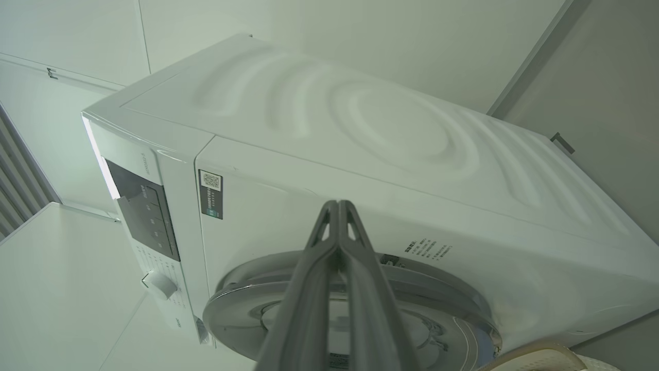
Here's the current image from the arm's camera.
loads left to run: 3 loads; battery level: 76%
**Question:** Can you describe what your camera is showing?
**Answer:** A white front-loading washing machine appears tilted in the view, with a grey gripper in front of it and pale walls behind.

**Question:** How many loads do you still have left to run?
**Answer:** I have 3 loads left to run.

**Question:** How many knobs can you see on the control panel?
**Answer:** There is one knob.

**Question:** is the machine near (391, 128) nearer to camera compared to the spot near (453, 309)
**Answer:** no

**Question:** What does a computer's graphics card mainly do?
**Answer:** It renders the images that are shown on the screen.

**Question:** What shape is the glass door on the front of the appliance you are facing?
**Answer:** It is round.

